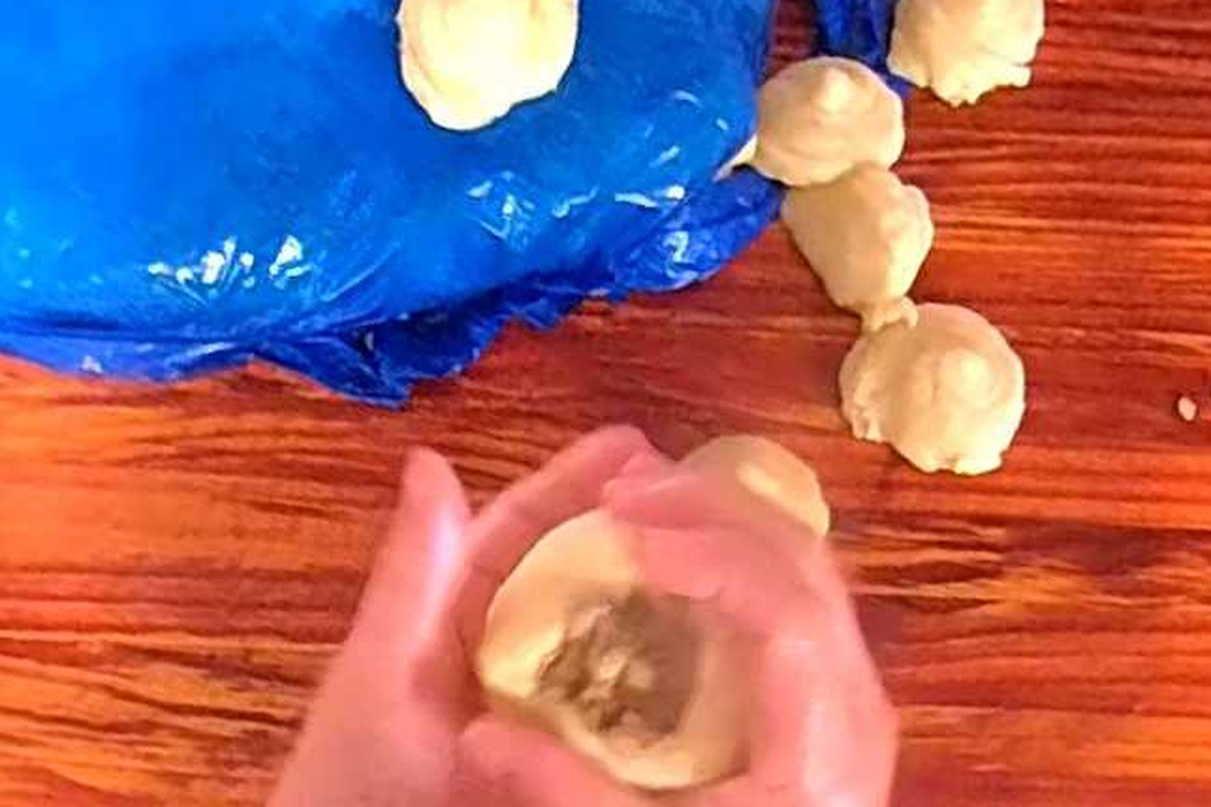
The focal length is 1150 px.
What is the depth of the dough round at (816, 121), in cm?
59.8
